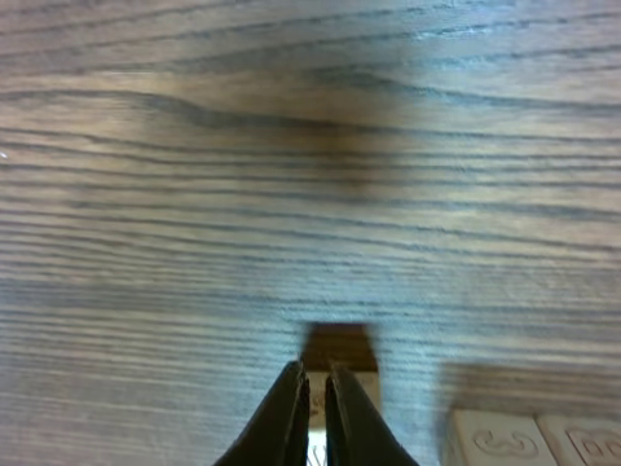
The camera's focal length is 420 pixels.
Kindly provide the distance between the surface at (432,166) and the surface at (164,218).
3.5 inches.
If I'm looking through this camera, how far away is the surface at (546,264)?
5.2 inches.
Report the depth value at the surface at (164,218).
5.6 inches.
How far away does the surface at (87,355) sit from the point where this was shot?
6.4 inches.
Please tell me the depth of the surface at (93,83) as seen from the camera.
5.1 inches.
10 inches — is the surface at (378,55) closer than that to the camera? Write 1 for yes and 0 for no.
1
